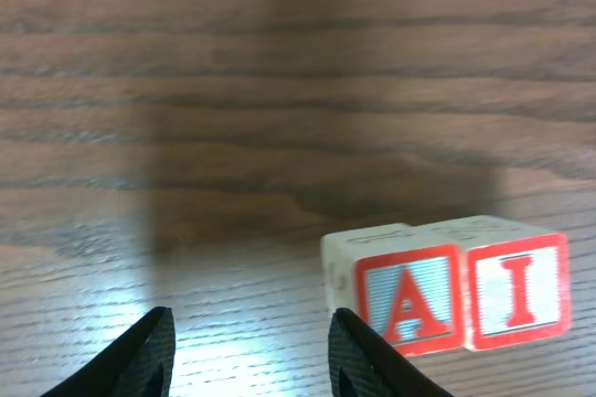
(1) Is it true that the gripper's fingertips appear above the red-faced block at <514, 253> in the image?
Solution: no
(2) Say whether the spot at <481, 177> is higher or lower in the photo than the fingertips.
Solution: higher
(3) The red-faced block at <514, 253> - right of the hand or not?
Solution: yes
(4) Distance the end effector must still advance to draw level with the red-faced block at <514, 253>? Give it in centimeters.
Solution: 0.9
